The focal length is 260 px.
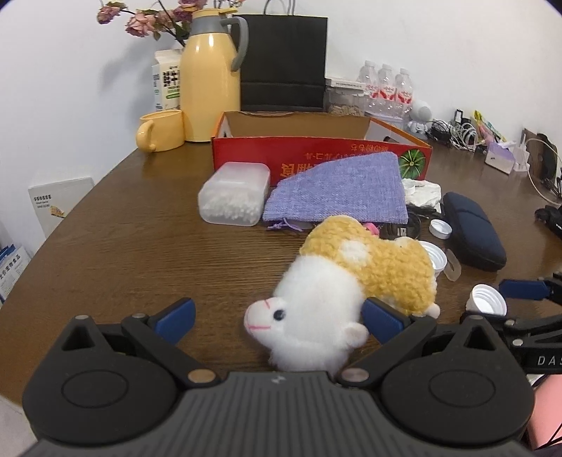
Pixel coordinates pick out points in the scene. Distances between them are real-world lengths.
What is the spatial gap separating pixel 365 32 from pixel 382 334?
87.8cm

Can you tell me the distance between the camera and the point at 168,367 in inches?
2.43

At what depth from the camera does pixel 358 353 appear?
156mm

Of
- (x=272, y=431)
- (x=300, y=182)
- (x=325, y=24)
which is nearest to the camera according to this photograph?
(x=272, y=431)

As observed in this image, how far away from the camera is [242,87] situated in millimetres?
613

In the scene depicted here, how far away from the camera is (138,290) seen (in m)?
0.195

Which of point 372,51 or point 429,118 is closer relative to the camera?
point 372,51

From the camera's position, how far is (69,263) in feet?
0.697

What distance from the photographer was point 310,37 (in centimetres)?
54.0

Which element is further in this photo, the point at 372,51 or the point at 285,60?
the point at 372,51

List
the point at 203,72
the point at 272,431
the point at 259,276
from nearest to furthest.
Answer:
the point at 272,431 < the point at 259,276 < the point at 203,72

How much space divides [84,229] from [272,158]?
0.858 feet

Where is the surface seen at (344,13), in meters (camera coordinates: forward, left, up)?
(0.576, -0.201, 0.684)

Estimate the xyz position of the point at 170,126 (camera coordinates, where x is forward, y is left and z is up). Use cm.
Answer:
(48.5, 22.8, 22.7)

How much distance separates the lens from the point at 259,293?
0.202m

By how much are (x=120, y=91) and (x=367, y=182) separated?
84.1 cm

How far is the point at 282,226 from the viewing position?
0.875 ft

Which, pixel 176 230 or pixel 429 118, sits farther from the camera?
pixel 429 118

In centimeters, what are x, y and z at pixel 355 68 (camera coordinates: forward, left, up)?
(69.0, -24.4, 52.8)

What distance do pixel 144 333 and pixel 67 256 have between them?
23.7 centimetres

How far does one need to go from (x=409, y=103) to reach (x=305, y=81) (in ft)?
1.203

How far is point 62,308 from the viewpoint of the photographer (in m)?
0.167

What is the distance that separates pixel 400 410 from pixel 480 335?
5.5 centimetres
